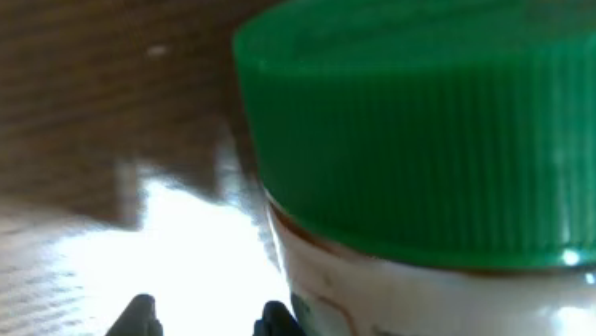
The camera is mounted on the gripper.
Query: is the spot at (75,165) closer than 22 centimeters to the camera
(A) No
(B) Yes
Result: B
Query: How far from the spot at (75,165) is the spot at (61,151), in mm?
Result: 4 millimeters.
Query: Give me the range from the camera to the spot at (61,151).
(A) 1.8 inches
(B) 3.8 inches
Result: B
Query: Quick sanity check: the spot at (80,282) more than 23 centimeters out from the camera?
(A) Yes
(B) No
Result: B
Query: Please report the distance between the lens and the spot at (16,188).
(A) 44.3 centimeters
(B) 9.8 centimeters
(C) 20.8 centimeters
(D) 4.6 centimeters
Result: B
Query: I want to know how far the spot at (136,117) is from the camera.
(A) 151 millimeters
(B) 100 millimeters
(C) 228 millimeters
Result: B
